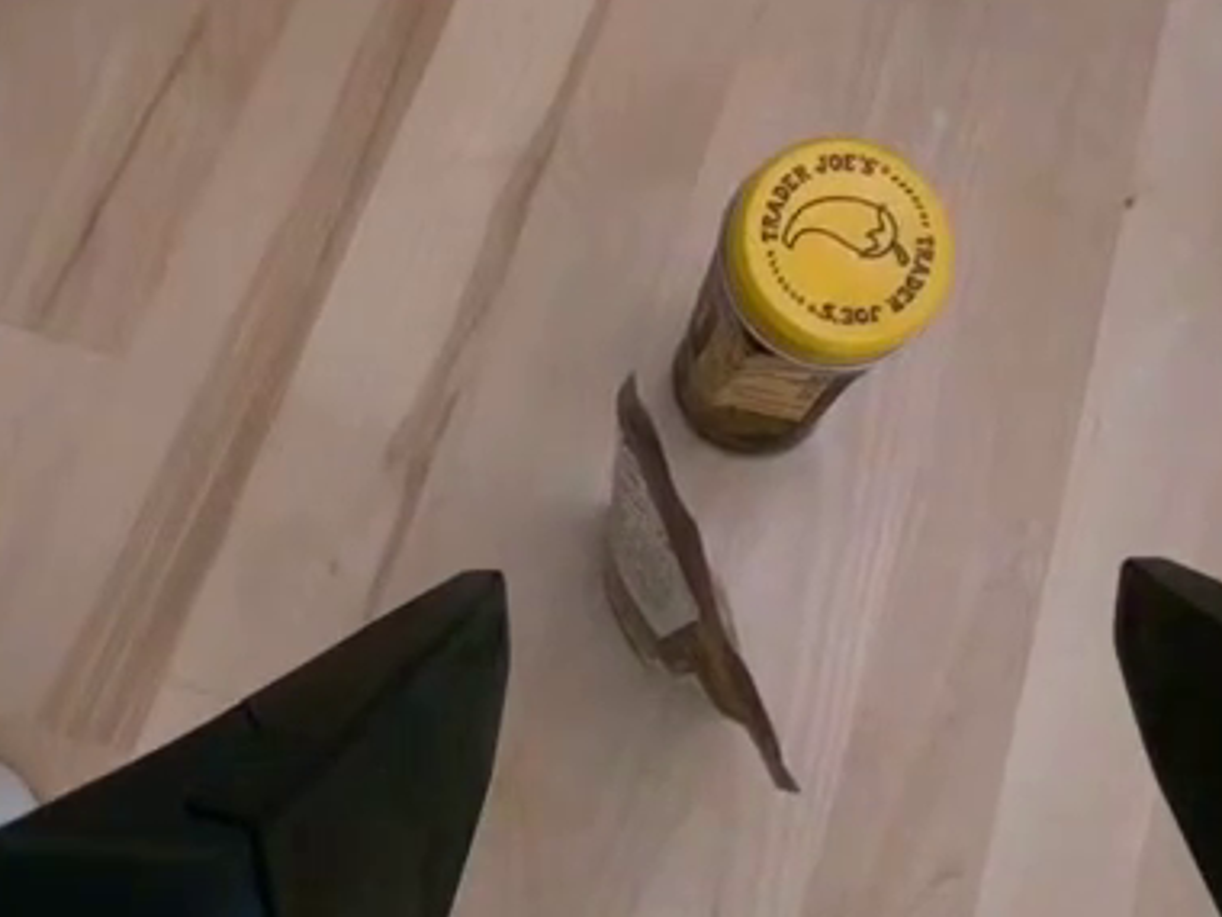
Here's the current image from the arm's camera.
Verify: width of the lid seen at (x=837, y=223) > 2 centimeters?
yes
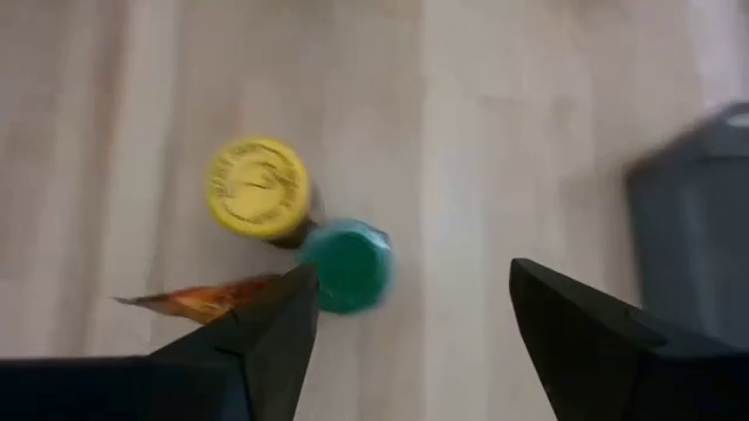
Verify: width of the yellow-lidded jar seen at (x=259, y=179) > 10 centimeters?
no
